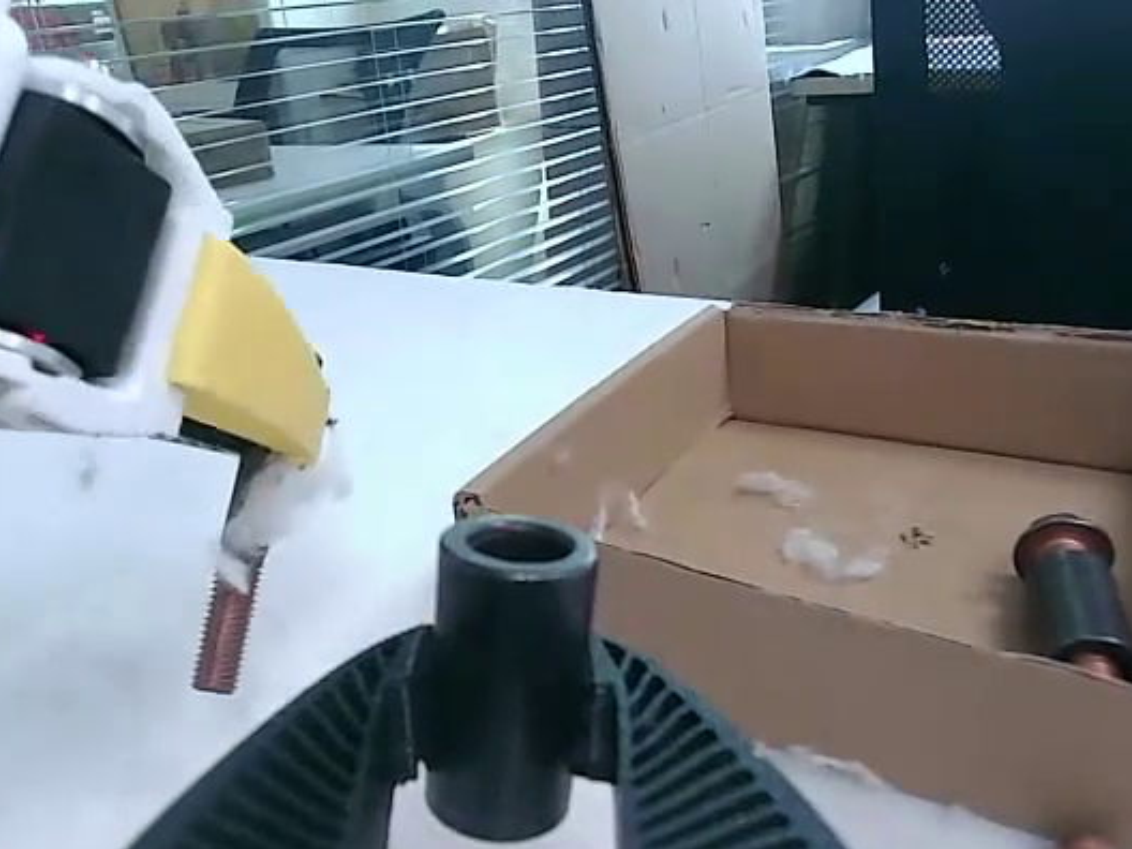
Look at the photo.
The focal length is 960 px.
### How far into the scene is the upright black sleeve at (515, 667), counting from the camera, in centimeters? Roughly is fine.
The depth is 12 cm.

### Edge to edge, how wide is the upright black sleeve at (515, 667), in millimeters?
21 mm

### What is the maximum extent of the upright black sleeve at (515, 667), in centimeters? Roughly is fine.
It's about 4 cm long.

